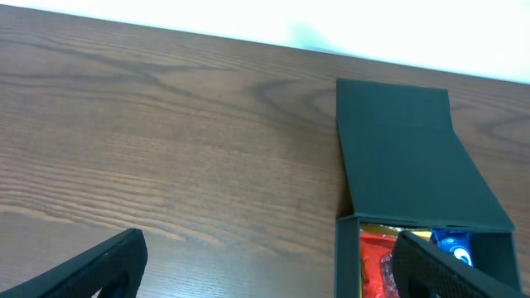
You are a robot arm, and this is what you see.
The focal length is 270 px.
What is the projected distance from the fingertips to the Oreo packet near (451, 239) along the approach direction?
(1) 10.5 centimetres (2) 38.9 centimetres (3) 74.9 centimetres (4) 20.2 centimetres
4
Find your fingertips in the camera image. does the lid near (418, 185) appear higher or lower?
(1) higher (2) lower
1
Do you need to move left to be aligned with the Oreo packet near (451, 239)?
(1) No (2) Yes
1
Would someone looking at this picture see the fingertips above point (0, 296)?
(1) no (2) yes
2
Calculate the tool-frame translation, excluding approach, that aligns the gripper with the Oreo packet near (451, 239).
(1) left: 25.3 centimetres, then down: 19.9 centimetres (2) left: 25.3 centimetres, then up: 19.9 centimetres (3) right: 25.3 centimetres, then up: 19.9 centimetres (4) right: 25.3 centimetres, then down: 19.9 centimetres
4
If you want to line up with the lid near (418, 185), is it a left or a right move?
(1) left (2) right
2
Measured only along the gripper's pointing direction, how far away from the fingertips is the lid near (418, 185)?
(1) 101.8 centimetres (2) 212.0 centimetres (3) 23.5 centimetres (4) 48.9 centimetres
3
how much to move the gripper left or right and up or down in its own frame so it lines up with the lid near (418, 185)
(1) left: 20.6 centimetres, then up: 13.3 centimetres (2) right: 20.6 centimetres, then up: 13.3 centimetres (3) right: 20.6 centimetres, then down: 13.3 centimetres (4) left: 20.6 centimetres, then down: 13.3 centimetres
3
